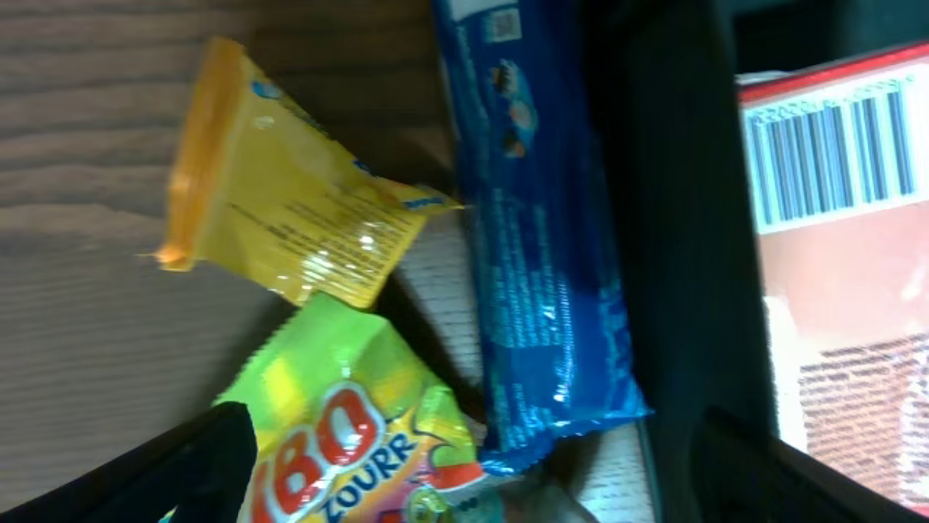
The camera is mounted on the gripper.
Which half of the photo, right or left, would you crop off to keep the yellow cracker packet at pixel column 282, row 211?
1. left
2. right
Answer: 2
To start with the leftmost of the two items in the image, which should the arm pick up, the blue packet at pixel column 562, row 392 or the yellow cracker packet at pixel column 282, row 211?
1. the blue packet
2. the yellow cracker packet
Answer: 2
Sweeping upward from the bottom border of the picture, would the yellow cracker packet at pixel column 282, row 211 be reached after the blue packet at pixel column 562, row 392?
1. yes
2. no
Answer: 1
